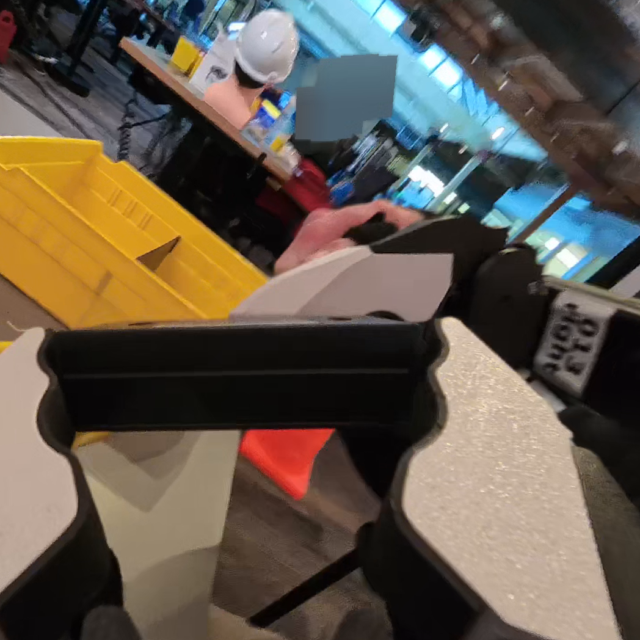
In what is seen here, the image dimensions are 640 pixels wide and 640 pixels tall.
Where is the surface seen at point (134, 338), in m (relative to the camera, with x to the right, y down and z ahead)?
(-0.043, 0.004, 0.107)

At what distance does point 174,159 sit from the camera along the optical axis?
1.896 metres

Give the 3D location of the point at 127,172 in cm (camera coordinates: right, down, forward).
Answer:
(-23.2, -17.6, 57.1)

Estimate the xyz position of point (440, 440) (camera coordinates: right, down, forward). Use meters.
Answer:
(0.020, 0.021, 0.088)

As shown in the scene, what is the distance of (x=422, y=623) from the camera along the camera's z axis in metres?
0.069

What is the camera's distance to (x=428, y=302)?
205mm

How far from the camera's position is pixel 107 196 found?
57.6cm

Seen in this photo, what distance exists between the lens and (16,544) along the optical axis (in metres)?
0.060

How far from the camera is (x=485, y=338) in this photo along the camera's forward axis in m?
0.227

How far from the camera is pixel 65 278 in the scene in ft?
1.343

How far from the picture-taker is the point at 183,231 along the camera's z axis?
1.942ft

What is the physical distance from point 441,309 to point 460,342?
0.316 feet

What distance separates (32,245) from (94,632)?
429 millimetres

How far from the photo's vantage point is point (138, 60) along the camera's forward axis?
170.7 cm
